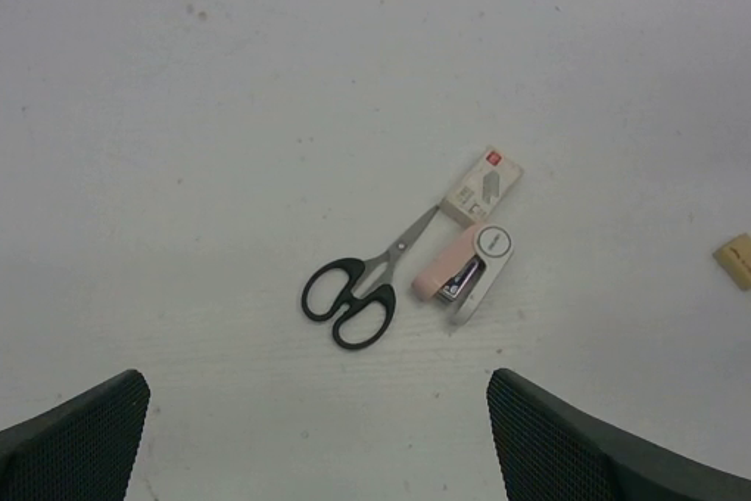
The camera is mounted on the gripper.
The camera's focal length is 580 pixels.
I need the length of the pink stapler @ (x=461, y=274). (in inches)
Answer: 2.2in
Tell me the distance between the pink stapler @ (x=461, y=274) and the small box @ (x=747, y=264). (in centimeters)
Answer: 19.5cm
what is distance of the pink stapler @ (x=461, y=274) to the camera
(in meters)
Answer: 0.360m
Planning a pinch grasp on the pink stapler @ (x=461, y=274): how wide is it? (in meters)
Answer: 0.035m
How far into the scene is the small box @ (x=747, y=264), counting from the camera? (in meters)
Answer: 0.377m
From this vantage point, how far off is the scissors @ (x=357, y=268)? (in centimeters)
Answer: 37.6cm
